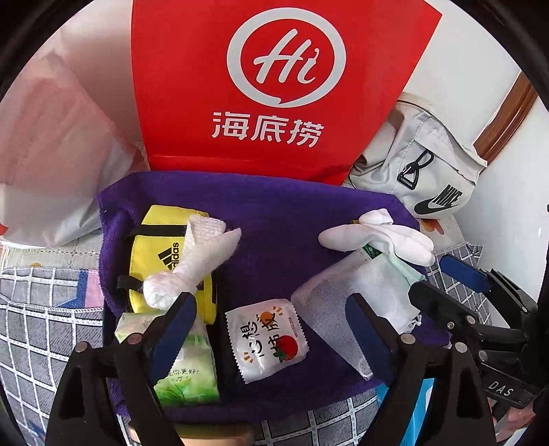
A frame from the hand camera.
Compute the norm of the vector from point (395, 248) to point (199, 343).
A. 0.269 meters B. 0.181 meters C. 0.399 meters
B
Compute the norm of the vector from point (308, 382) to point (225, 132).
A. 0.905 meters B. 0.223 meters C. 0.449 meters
B
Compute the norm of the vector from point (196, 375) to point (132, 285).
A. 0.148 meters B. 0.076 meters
B
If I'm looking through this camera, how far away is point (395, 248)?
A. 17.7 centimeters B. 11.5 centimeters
A
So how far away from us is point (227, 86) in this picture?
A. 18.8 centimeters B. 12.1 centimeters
B
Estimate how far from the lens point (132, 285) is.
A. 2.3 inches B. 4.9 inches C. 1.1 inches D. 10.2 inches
B
